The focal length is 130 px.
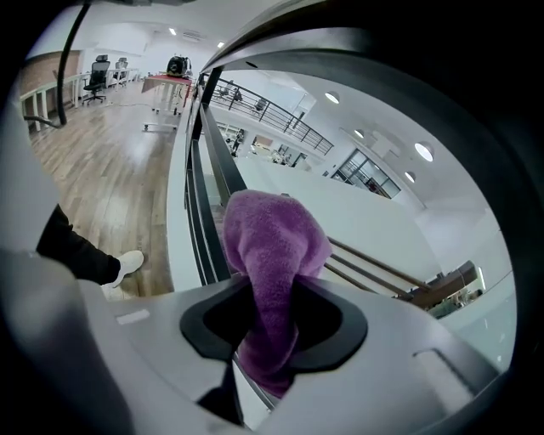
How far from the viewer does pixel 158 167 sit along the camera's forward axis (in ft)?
3.193

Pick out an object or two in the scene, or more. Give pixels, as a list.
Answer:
- cloth (269, 246)

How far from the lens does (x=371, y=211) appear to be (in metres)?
1.171

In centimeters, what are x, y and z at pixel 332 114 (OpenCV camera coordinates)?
(292.7, -494.1, 505.6)

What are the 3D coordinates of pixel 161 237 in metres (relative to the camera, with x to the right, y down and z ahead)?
(-0.737, 0.155, 0.672)

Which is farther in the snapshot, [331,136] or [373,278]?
[331,136]

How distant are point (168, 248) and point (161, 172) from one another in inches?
32.67

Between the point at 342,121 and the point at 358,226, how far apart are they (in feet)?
23.905

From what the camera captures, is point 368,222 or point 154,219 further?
point 368,222

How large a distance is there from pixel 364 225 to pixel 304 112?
6388 millimetres

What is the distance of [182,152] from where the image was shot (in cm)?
111.9

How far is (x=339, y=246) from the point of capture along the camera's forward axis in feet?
4.626

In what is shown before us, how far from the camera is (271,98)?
5.868m

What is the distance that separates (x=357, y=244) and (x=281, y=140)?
5394 mm

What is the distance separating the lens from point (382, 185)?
17.410 feet

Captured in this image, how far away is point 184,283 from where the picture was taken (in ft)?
1.785

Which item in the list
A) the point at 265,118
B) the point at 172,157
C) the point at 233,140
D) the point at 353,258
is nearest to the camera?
the point at 172,157

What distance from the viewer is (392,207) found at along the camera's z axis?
100.8cm
